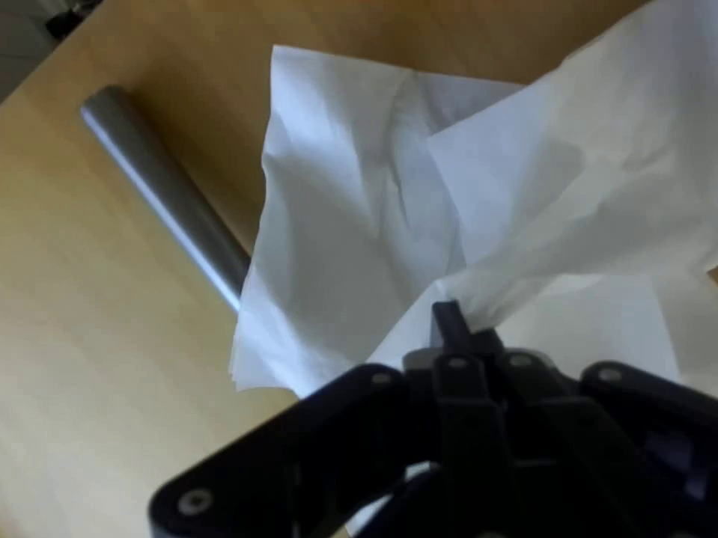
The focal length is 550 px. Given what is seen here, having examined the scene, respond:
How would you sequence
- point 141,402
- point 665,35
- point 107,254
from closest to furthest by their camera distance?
point 665,35
point 107,254
point 141,402

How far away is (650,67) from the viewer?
0.203 meters

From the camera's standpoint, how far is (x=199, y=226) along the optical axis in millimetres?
238

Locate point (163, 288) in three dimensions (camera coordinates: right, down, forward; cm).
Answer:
(-9.7, 1.0, 27.3)

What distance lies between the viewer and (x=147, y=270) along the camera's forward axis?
27.1cm

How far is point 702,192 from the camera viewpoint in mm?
205

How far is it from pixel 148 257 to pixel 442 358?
186 millimetres

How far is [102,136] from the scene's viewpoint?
0.234 m

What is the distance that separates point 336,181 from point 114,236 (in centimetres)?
12.0

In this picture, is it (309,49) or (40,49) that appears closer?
(309,49)

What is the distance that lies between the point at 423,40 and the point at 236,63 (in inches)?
3.15

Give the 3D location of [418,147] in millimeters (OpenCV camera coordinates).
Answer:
(24, -50, 227)

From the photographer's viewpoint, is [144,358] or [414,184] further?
[144,358]

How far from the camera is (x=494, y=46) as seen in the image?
22.3cm

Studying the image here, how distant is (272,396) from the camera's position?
0.921ft

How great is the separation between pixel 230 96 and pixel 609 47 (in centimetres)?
15.4

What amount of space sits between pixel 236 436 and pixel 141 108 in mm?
170

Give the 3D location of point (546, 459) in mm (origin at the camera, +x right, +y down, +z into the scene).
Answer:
(35, 35, 101)

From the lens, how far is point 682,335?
0.227 meters

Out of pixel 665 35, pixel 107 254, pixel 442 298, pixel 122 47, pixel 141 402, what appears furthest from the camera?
pixel 141 402

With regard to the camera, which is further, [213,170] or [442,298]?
[213,170]

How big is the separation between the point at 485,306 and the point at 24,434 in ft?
0.926

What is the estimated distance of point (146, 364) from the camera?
28.6cm
